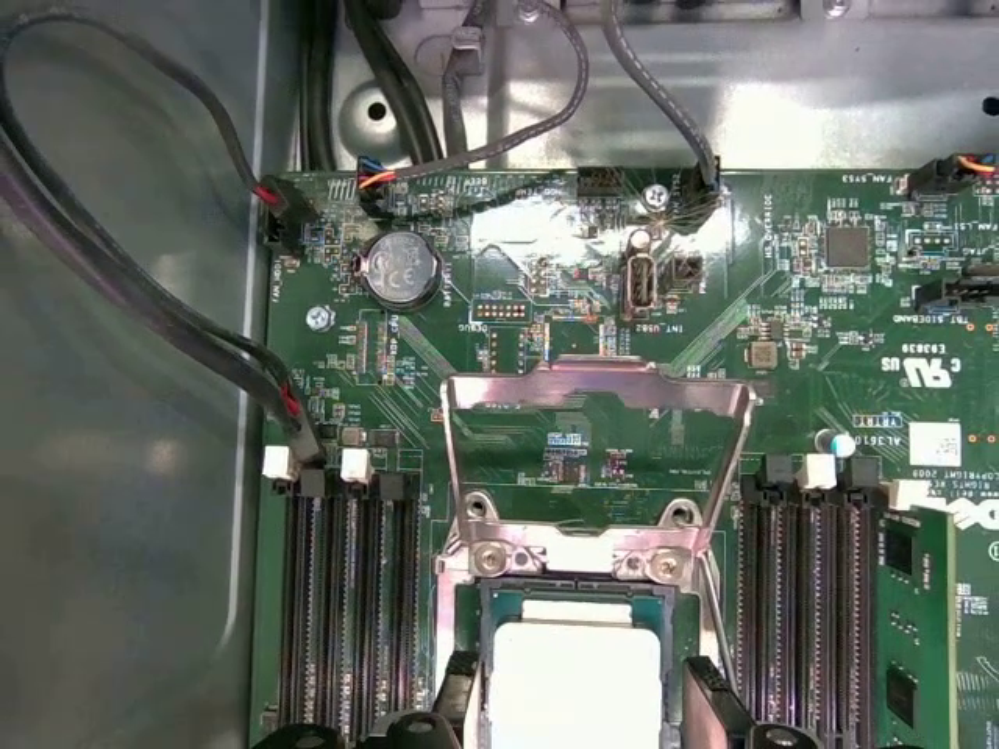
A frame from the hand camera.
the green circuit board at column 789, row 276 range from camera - 16.9 cm
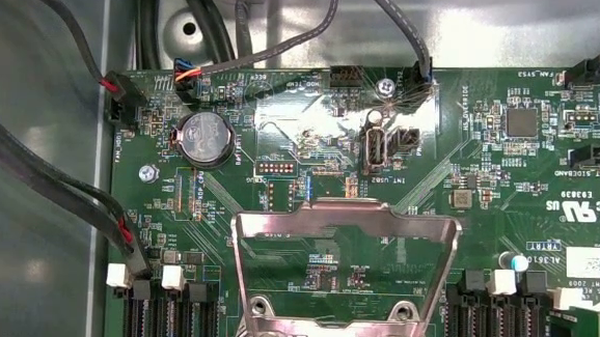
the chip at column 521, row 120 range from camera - 15.7 cm
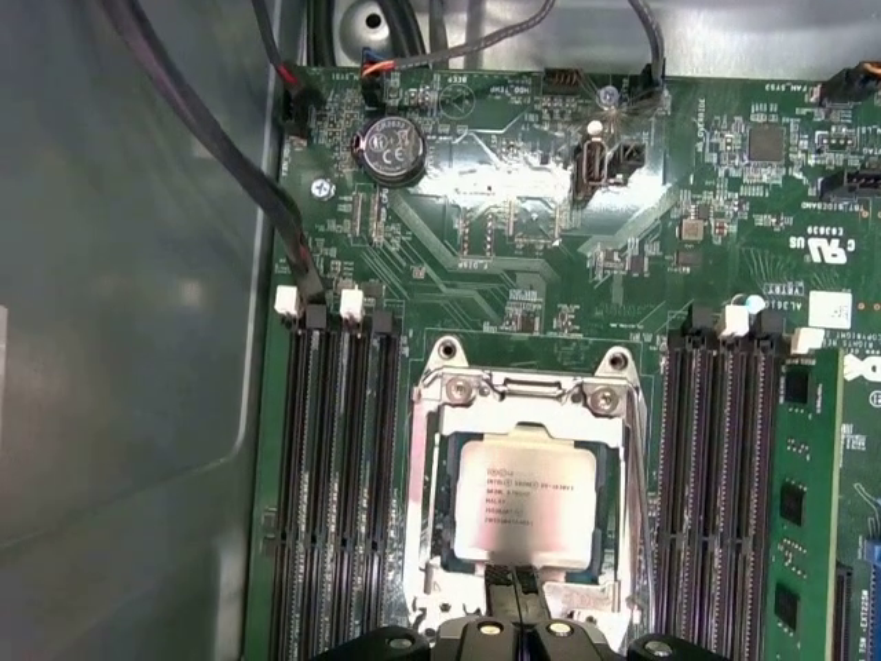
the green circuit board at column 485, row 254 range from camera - 18.3 cm
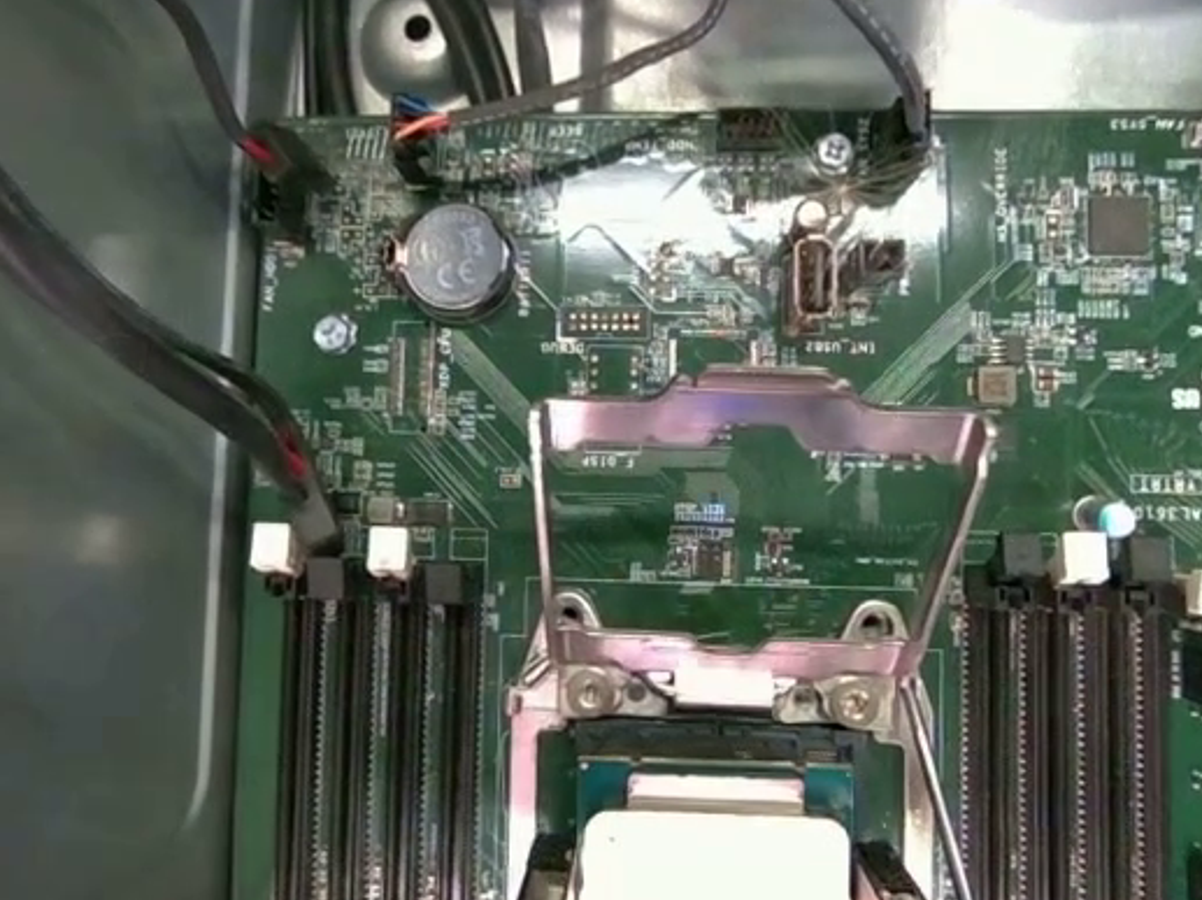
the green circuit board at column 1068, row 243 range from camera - 16.9 cm
